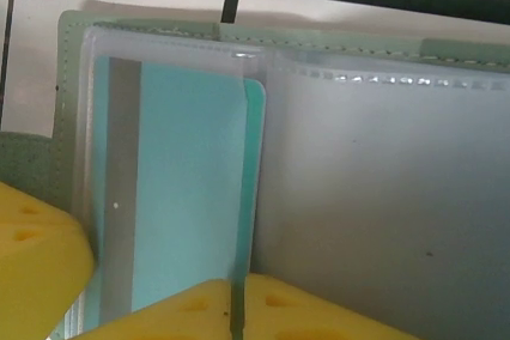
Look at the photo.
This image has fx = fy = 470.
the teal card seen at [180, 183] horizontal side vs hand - Left.
